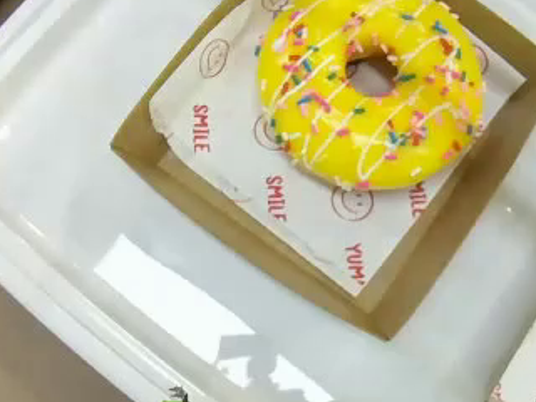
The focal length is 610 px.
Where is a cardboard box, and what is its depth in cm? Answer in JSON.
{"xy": [397, 288], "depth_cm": 24.5}
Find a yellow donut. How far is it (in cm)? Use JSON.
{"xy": [359, 141], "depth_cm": 22.4}
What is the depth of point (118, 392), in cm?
23.8
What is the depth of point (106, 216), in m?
0.241
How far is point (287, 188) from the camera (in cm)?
25.2
